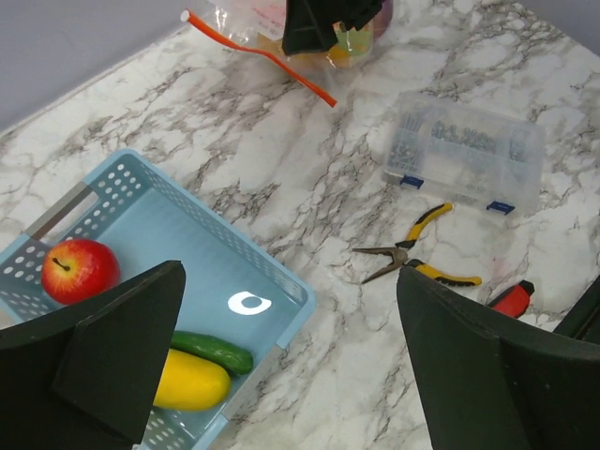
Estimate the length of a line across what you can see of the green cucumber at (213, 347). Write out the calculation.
Real size ≈ 2.4 cm
Edges: (209, 359), (217, 339)
Size in pixels = √((217 - 209)² + (359 - 339)²) = 22 px
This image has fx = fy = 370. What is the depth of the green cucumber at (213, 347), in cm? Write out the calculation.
Depth = focal length · real size / size in pixels = 370 · 2.4 / 22 = 40.4 cm
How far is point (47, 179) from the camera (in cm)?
51.2
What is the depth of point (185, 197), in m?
0.422
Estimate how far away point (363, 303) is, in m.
0.459
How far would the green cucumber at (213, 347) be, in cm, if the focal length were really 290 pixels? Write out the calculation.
Depth = focal length · real size / size in pixels = 290 · 2.4 / 22 = 31.6 cm
